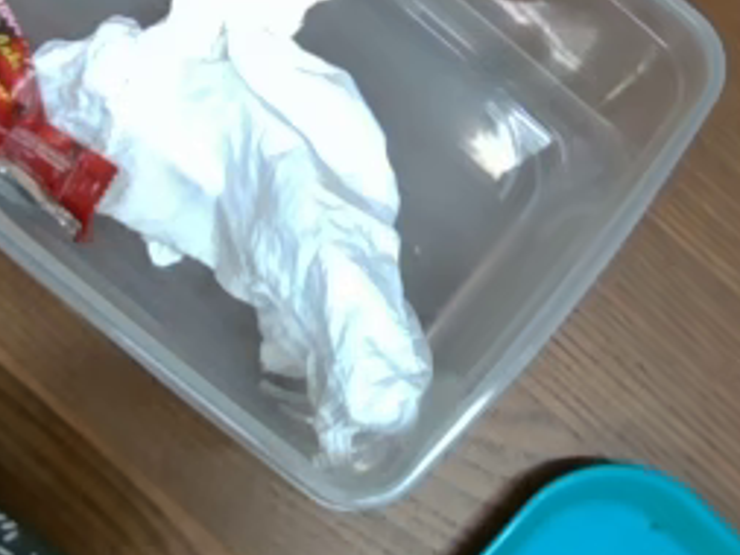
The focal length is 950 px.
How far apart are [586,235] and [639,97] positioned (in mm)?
63

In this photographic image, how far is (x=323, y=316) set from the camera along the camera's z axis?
302mm

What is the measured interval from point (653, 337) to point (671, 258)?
1.34 inches

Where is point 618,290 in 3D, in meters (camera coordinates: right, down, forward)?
(0.100, 0.006, 0.401)

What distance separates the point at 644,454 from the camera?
39.2 cm

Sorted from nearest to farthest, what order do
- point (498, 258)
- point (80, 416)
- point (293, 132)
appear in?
1. point (293, 132)
2. point (80, 416)
3. point (498, 258)

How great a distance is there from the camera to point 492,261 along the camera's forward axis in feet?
1.285

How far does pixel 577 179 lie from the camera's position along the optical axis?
398mm

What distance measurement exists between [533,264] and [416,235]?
0.155 feet

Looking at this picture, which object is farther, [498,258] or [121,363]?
[498,258]

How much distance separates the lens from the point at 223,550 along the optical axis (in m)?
0.355

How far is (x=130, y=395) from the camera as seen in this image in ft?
1.172

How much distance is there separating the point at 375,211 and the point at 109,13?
145 mm

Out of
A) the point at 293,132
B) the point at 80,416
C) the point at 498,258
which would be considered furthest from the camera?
the point at 498,258

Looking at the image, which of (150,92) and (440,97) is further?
(440,97)

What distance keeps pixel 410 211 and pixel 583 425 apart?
0.362 ft

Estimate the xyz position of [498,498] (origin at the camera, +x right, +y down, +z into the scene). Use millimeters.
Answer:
(50, 87, 378)

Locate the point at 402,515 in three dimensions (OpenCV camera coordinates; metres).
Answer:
(0.012, 0.093, 0.370)

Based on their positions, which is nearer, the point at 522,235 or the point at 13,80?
the point at 13,80

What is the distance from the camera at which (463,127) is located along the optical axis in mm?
398

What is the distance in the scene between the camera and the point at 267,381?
363 millimetres

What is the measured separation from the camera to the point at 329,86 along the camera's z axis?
13.09 inches

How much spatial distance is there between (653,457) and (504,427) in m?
0.063
